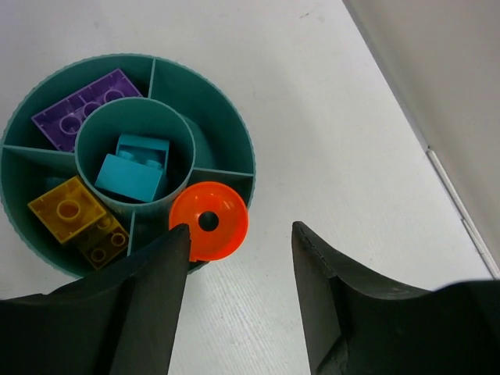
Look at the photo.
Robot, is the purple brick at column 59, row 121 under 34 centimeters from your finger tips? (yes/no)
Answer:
Yes.
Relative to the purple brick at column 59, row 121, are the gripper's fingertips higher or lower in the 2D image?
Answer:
Lower.
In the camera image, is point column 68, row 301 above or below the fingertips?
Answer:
Below.
